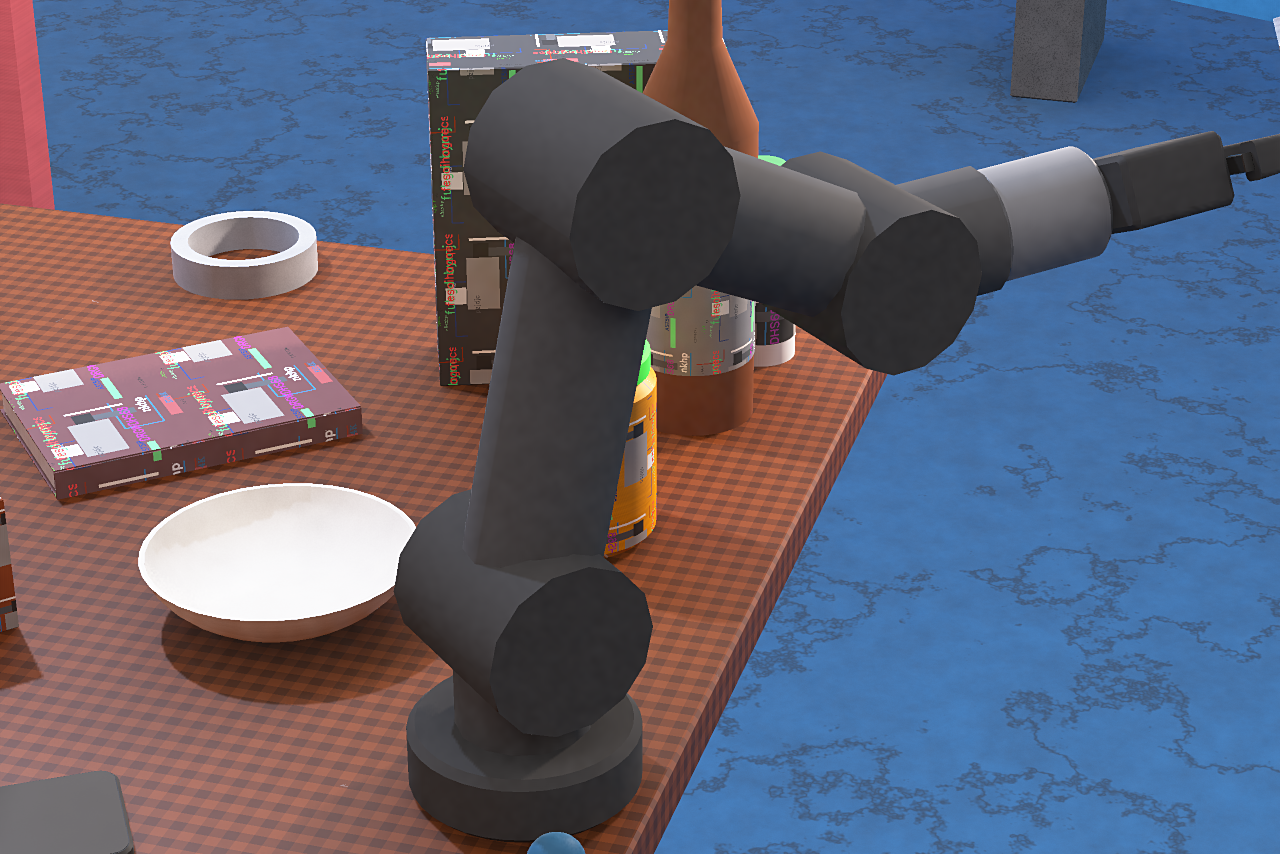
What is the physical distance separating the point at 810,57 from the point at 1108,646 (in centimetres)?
212.1

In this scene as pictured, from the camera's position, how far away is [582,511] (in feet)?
3.907

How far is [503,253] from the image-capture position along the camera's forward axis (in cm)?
162.9

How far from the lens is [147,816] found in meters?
1.252

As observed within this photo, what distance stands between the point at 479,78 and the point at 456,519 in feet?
1.394

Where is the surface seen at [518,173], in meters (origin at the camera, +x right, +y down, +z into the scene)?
(-0.052, -0.109, 1.142)

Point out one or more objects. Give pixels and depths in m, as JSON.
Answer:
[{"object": "book", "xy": [177, 411], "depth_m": 1.593}]

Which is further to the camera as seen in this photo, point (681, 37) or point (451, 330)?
point (451, 330)

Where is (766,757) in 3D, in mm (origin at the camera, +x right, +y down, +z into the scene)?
(138, 360, 2893)

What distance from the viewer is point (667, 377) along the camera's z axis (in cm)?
159.1

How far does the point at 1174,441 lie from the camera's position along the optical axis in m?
3.568

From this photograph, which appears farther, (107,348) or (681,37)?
(107,348)

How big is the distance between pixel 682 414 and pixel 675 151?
488mm

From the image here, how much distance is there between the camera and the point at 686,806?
2.811 meters

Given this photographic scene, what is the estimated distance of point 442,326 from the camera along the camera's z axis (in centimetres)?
164.7

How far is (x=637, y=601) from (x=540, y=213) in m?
0.193

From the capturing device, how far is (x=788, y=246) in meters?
1.229

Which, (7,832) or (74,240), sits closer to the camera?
(7,832)
